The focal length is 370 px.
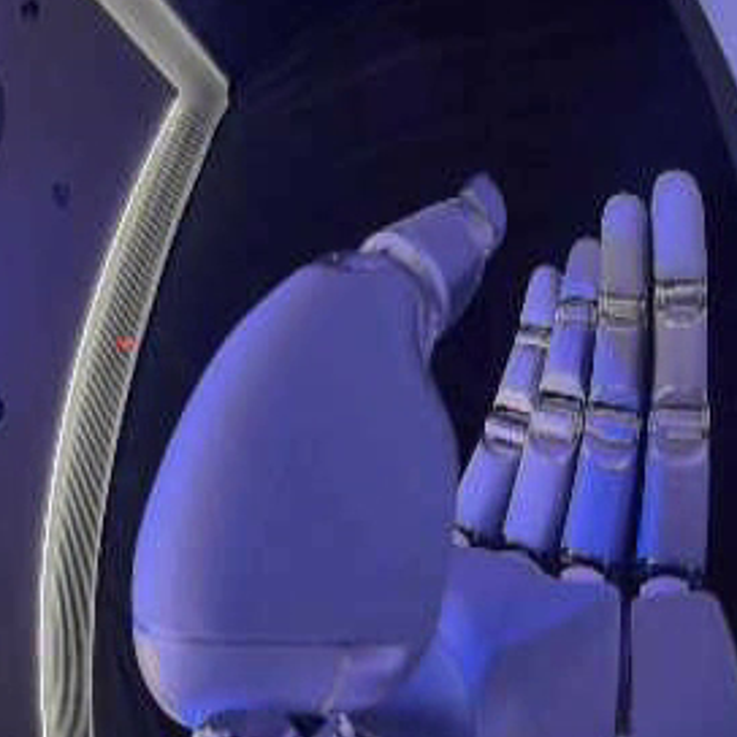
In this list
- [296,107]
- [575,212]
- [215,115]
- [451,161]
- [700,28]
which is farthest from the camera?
[215,115]

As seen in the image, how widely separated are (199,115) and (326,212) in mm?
932

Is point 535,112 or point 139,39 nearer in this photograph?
point 535,112

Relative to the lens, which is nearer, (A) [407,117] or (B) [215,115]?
(A) [407,117]

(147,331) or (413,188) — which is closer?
(413,188)

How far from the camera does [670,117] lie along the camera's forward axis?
18.09 inches

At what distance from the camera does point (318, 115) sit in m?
0.992

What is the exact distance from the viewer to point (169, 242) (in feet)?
4.120

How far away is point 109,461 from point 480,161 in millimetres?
1331

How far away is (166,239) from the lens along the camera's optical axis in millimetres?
1246

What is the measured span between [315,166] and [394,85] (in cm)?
27.5

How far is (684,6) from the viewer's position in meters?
0.216

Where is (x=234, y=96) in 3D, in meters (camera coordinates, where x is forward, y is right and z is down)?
(1.352, -0.604, -0.905)

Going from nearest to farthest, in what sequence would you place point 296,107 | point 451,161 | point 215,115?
point 451,161, point 296,107, point 215,115

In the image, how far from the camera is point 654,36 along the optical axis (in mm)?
495

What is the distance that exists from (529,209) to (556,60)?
33.4 centimetres

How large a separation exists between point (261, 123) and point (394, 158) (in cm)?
64.0

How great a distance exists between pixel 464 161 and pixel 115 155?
1247 millimetres

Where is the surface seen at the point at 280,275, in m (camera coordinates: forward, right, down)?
(0.894, -0.221, -0.183)

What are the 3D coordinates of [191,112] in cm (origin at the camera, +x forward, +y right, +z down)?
(129.0, -76.5, -81.7)

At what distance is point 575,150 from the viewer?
565 millimetres

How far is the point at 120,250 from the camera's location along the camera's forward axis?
1.127m

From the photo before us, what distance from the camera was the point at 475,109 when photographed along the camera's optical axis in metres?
0.706
